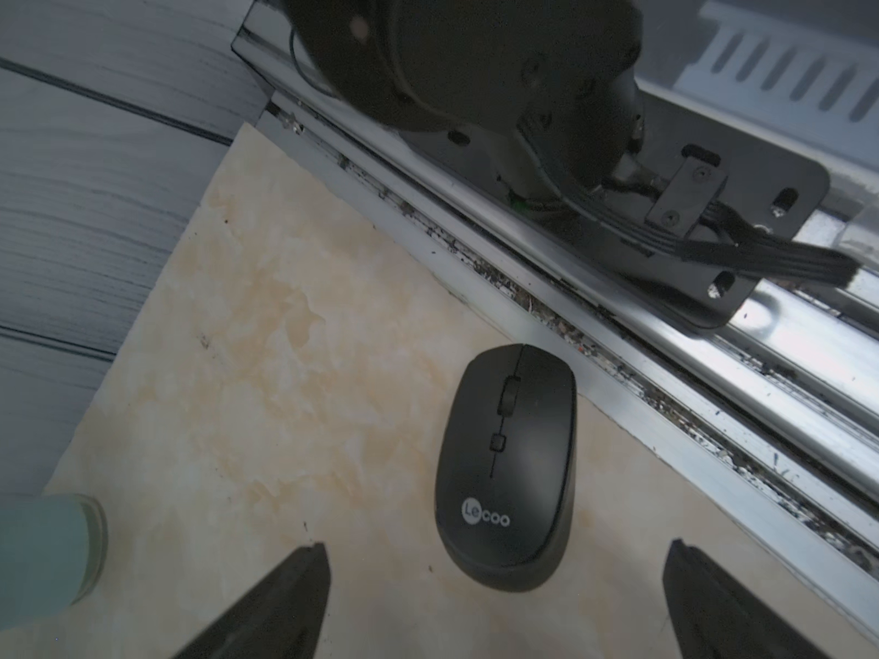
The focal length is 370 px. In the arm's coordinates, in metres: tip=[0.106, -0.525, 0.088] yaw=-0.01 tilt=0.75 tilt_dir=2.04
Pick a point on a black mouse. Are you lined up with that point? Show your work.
Black mouse: at (508, 467)
Where the gripper would land if it went straight down: (531, 514)
Gap right in the image ≈ -0.009 m
Gap up in the image ≈ 0.015 m
Image right, in the arm's axes = (cos(yaw), sin(yaw)) = (cos(-0.01), sin(-0.01)) = (1.000, -0.010)
Image up, in the arm's axes = (-sin(yaw), cos(yaw)) = (0.010, 1.000)
Move = gap right · image right + gap up · image up = -0.009 · (1.000, -0.010) + 0.015 · (0.010, 1.000) = (-0.009, 0.015) m
Goal = tip + move = (0.106, -0.525) + (-0.009, 0.015) = (0.097, -0.510) m
Distance to move = √((-0.009)² + 0.015²) = 0.017 m
Lined up (within 0.02 m)? 0.017 < 0.02, so yes
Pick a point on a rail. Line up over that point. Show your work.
Rail: at (687, 364)
Where the gripper would land if it went straight down: (531, 514)
Gap right in the image ≈ 0.058 m
Gap up in the image ≈ 0.053 m
Image right, in the arm's axes = (cos(yaw), sin(yaw)) = (cos(-0.01), sin(-0.01)) = (1.000, -0.010)
Image up, in the arm's axes = (-sin(yaw), cos(yaw)) = (0.010, 1.000)
Move = gap right · image right + gap up · image up = 0.058 · (1.000, -0.010) + 0.053 · (0.010, 1.000) = (0.059, 0.052) m
Goal = tip + move = (0.106, -0.525) + (0.059, 0.052) = (0.165, -0.473) m
Distance to move = √(0.059² + 0.052²) = 0.079 m
Lined up before moving (within 0.02 m)? 0.079 ≥ 0.02, so no
